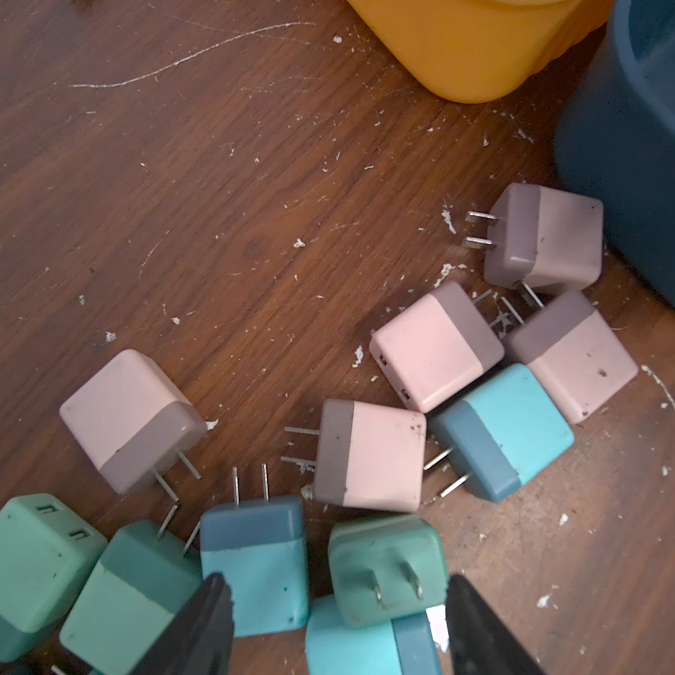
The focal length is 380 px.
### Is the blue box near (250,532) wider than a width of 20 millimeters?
Yes

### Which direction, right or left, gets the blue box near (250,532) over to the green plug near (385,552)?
Right

